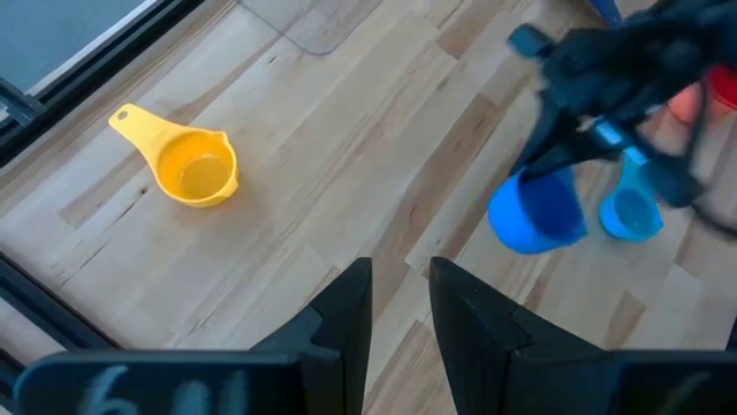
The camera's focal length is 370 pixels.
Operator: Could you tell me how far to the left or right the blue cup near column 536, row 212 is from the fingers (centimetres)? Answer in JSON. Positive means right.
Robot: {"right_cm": 13.6}
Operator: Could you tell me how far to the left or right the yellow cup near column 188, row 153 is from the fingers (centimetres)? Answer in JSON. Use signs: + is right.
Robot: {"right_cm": -19.2}
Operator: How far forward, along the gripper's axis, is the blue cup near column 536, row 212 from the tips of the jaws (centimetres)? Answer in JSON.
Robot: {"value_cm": 21.4}
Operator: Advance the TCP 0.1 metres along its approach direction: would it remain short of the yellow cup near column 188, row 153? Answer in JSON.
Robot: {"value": true}
